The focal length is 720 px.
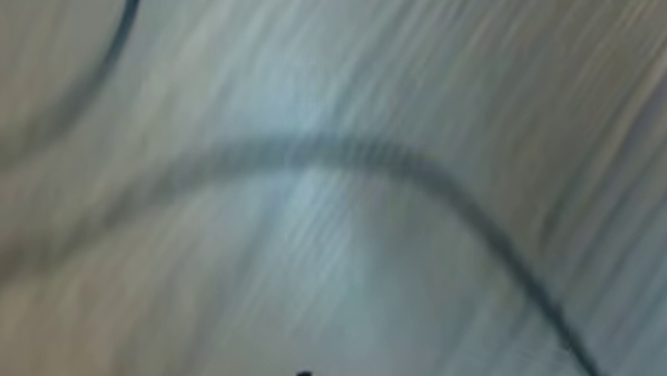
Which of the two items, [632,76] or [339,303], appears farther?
[339,303]

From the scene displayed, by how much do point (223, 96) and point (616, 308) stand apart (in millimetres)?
179

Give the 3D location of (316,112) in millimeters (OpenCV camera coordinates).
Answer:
(-7, -31, 296)

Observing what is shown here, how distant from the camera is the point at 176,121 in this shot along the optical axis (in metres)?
0.302

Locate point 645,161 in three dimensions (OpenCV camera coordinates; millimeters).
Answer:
(119, -10, 286)

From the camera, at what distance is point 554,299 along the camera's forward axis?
11.63 inches

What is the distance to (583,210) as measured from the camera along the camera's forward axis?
0.952ft

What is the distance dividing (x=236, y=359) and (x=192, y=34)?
140mm

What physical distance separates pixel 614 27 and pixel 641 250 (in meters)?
0.086

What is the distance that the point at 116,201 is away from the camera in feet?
1.011

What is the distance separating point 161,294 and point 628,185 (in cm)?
19.6

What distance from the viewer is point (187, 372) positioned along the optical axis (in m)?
0.314

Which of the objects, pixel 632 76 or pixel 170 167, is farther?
pixel 170 167

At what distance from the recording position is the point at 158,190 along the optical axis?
30.6 centimetres

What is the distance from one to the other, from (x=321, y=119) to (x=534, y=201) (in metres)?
0.091

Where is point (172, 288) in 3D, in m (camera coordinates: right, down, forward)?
(-0.070, 0.043, 0.310)

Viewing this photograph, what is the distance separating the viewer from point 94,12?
0.300 meters

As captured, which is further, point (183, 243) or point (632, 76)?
point (183, 243)

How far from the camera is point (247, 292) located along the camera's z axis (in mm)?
307

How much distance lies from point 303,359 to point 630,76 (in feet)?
0.566

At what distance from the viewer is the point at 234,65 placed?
0.973ft
